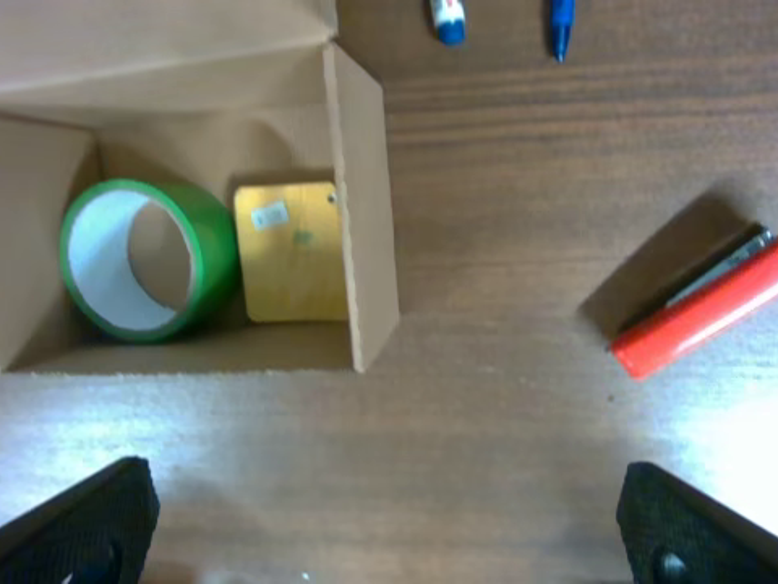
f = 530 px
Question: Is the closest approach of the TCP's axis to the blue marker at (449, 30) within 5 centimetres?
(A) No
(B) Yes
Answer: A

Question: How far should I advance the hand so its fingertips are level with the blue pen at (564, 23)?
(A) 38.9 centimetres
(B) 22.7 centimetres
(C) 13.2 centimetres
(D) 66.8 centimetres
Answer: B

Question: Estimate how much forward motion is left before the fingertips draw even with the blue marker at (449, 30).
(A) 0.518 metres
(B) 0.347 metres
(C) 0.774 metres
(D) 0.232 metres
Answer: D

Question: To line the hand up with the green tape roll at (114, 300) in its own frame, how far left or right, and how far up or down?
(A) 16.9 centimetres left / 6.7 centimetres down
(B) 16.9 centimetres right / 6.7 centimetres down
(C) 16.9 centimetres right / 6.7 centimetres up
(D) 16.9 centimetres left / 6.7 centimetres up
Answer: A

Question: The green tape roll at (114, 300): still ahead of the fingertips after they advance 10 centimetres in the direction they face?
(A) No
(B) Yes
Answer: B

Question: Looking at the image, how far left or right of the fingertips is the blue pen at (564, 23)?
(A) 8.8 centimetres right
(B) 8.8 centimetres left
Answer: A

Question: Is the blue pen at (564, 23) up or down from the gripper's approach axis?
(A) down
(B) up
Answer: B

